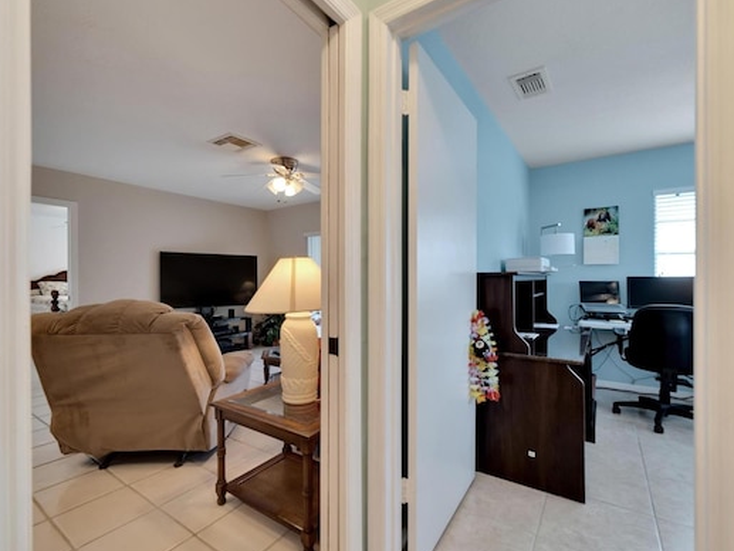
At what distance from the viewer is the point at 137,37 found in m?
1.73

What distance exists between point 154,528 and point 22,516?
149 cm

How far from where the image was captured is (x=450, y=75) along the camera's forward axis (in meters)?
1.96

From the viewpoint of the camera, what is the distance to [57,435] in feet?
6.95

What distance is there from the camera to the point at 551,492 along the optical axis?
1886 mm

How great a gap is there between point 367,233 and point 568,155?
3359 millimetres

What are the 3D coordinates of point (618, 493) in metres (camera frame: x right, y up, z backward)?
(1.35, -1.17, -1.88)

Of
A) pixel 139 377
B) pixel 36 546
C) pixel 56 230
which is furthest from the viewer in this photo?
pixel 56 230

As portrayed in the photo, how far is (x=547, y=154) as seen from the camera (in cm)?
355

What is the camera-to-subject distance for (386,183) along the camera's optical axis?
1.19m

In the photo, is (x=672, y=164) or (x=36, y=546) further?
(x=672, y=164)

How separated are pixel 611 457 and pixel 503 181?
83.4 inches

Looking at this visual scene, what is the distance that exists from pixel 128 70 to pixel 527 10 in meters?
2.20

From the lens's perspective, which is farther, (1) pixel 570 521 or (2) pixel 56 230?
(2) pixel 56 230

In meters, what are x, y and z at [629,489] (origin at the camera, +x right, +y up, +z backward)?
(1.44, -1.17, -1.92)

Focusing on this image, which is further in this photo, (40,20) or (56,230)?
(56,230)

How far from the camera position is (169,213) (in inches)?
191

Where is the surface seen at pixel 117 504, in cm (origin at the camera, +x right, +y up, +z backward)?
(-130, -119, -180)

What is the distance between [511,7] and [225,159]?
288 cm

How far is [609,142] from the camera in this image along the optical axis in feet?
10.7

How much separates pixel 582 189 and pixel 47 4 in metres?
4.40

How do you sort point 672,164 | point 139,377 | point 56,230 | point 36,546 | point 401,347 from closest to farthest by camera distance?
point 401,347 → point 36,546 → point 139,377 → point 672,164 → point 56,230

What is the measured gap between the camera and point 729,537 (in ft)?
2.44
